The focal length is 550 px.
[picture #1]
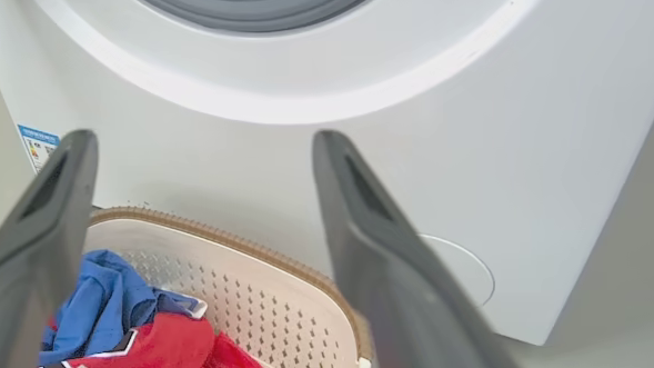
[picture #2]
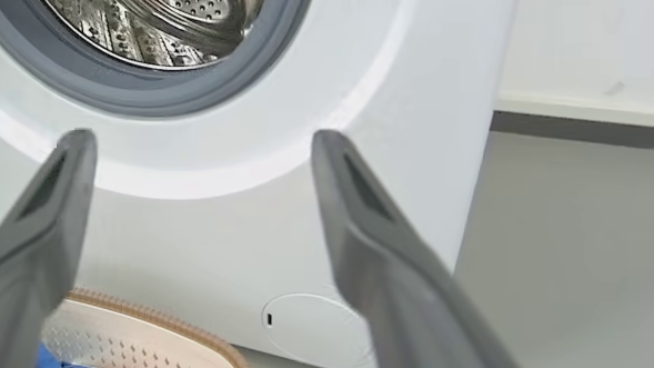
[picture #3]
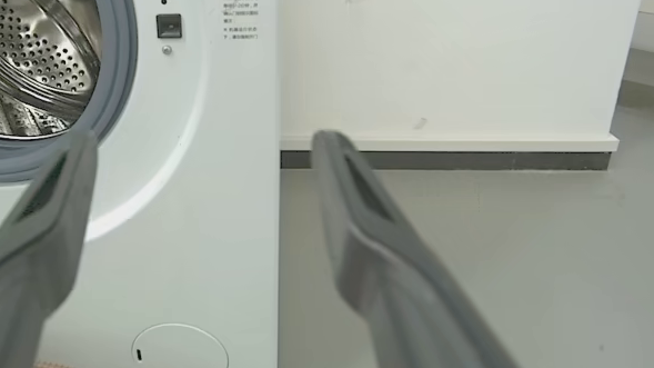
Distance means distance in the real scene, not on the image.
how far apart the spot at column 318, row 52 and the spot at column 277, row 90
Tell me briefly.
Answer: Somewhere around 628 mm.
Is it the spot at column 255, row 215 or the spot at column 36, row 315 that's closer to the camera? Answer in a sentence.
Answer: The spot at column 36, row 315 is nearer the lens.
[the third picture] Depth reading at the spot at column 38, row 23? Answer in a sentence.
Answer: The camera is 794 mm from the spot at column 38, row 23.
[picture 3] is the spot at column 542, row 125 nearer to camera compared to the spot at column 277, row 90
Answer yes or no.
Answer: No.
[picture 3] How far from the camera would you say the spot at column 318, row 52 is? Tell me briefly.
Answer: Looks like 1080 mm.
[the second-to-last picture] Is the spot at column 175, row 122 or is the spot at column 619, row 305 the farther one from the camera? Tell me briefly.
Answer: The spot at column 619, row 305, I'd say.
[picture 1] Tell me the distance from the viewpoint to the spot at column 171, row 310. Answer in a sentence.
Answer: It's about 508 mm away.
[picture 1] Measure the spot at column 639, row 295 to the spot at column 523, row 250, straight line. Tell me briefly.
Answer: Around 240 mm.
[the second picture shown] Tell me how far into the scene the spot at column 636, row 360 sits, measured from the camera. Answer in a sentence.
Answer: The spot at column 636, row 360 sits about 725 mm away.
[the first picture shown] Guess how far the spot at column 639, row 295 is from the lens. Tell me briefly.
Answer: Approximately 674 mm.
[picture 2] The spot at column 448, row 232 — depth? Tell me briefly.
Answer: 490 mm or so.
